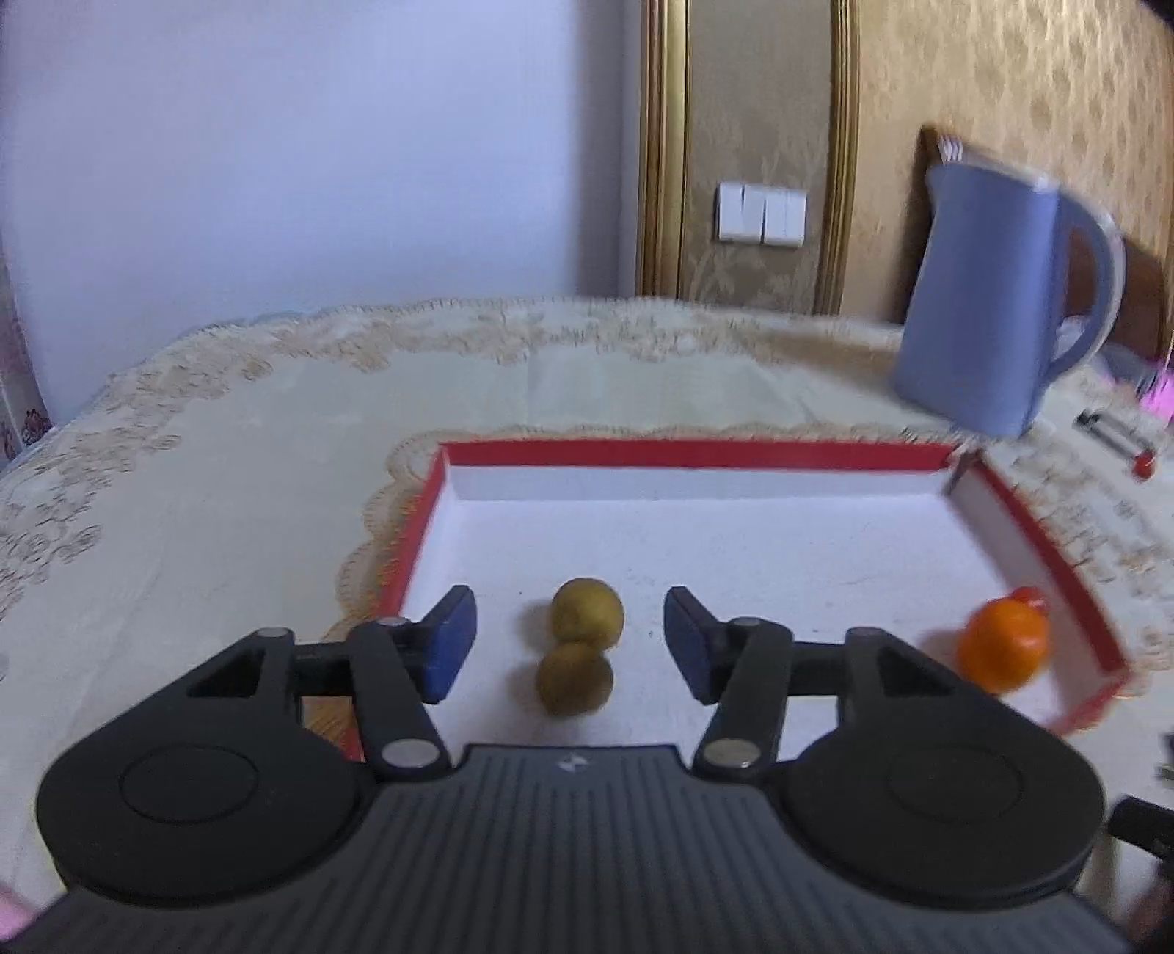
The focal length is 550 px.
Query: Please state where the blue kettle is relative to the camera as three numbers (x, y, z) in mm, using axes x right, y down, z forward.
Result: 331, -82, 348
